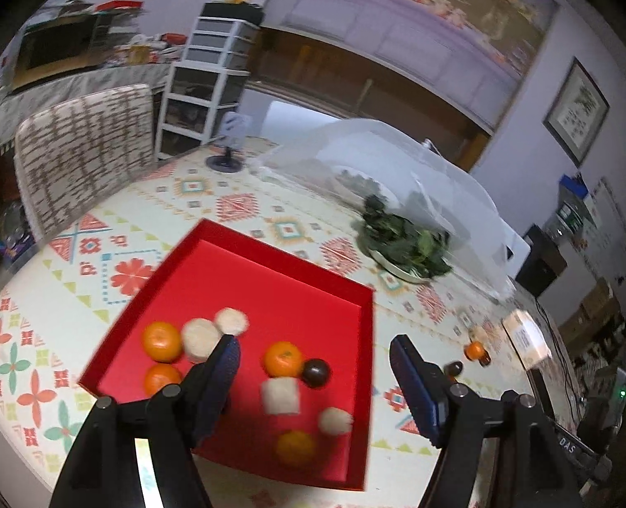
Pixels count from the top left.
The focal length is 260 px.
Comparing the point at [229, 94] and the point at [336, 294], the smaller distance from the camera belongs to the point at [336, 294].
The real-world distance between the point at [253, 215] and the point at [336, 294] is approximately 0.18m.
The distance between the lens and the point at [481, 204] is 0.54m.
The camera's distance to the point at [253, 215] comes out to 0.40m.
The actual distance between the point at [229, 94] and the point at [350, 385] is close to 1.50m.
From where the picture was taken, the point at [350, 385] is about 0.24m away.
